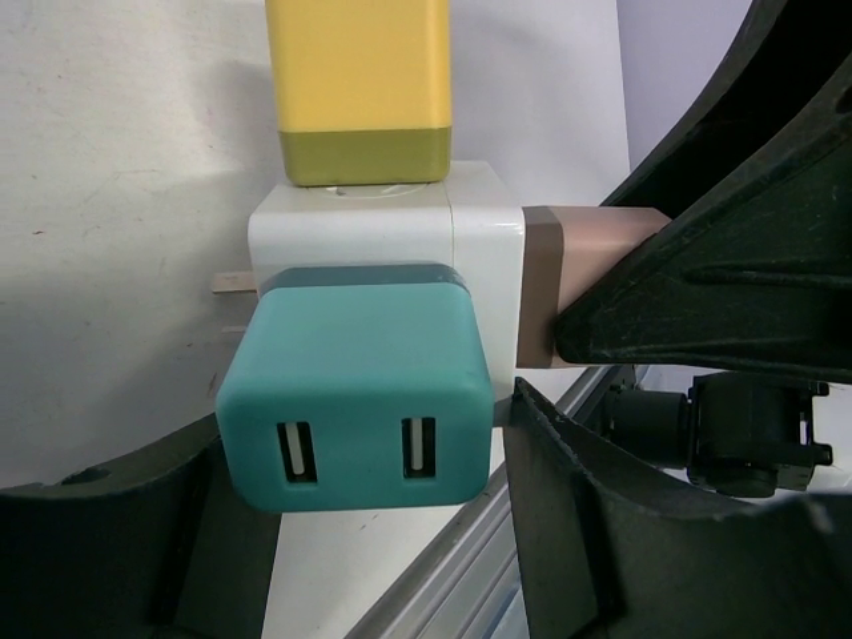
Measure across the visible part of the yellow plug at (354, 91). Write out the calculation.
Real size ≈ 4.0 cm
Edge pixels: (276, 93), (449, 89)
Size in the image = √((449 − 276)² + (93 − 89)²) = 173 px
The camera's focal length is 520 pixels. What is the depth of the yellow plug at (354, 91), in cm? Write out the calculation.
Depth = focal length × real size ÷ size in the image = 520 × 4.0 ÷ 173 = 12.0 cm
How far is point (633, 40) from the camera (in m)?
0.608
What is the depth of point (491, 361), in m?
0.128
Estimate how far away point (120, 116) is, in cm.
12.9
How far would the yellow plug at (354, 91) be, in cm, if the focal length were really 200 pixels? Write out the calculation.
Depth = focal length × real size ÷ size in the image = 200 × 4.0 ÷ 173 = 4.6 cm
